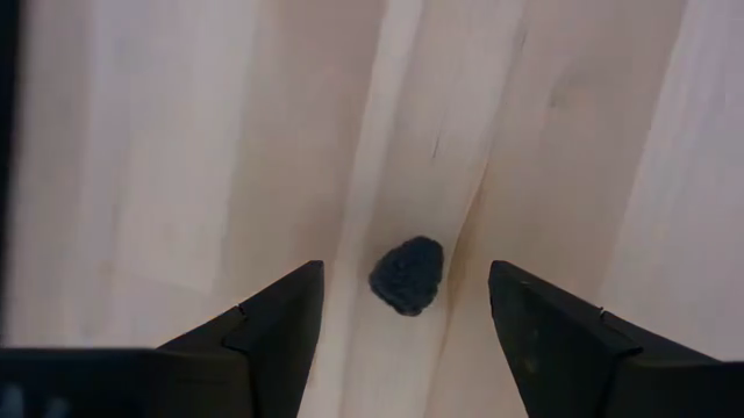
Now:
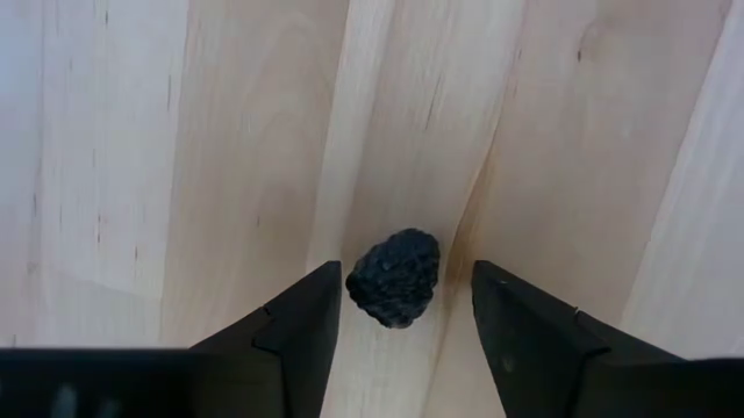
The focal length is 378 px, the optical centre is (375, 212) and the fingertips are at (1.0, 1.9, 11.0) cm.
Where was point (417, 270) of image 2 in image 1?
[425, 269]
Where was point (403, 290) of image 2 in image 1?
[414, 285]
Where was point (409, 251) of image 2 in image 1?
[419, 254]
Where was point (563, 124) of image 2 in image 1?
[541, 156]
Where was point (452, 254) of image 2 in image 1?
[454, 257]
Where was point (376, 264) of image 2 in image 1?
[392, 263]
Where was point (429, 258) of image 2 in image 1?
[435, 260]
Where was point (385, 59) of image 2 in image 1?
[401, 103]
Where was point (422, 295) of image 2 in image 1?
[430, 289]
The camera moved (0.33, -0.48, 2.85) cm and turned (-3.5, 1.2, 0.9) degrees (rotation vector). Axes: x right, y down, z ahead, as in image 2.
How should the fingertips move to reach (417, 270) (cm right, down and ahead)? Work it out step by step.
Match in image 1: (425, 269)
Lens distortion: small
Corrected for the turn = (425, 269) rotated by (3.5, -1.2, -0.9) degrees = (417, 245)
Disparity in y = 245 - 270 = -25 px
Pixels from centre = 245 - 212 = 33 px
Depth = (focal length × move down - pixels from centre × move ahead) / disparity = (378 × (-0.48) - 33 × 2.85) / (-25) = (-181.44 - 94.05) / (-25) = -275.49 / (-25) = 11.0 cm
Right of the camera = (x - centre x) × depth / focal length = (417 - 375) × 11.0 / 378 = 1.2 cm
Down from the camera = (y - centre y) × depth / focal length = (270 - 212) × 11.0 / 378 = 1.7 cm
From the fingertips = (right, down, depth) - fingertips = (1.2, 1.7, 11.0) - (1.0, 1.9, 11.0) = (0.2, -0.2, 0.0) cm
If I closed now, would that point be between the fingertips? yes
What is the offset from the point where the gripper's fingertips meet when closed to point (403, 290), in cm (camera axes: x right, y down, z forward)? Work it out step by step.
Match in image 1: (414, 285)
Lens distortion: small
Corrected for the turn = (414, 285) rotated by (3.5, -1.2, -0.9) degrees = (407, 261)
Disparity in y = 261 - 290 = -29 px
Pixels from centre = 261 - 212 = 49 px
Depth = (focal length × move down - pixels from centre × move ahead) / disparity = (378 × (-0.48) - 49 × 2.85) / (-29) = (-181.44 - 139.65) / (-29) = -321.09 / (-29) = 11.1 cm
Right of the camera = (x - centre x) × depth / focal length = (403 - 375) × 11.1 / 378 = 0.8 cm
Down from the camera = (y - centre y) × depth / focal length = (290 - 212) × 11.1 / 378 = 2.3 cm
From the fingertips = (right, down, depth) - fingertips = (0.8, 2.3, 11.1) - (1.0, 1.9, 11.0) = (-0.2, 0.4, 0.1) cm
If I closed now, would that point be between the fingertips? yes
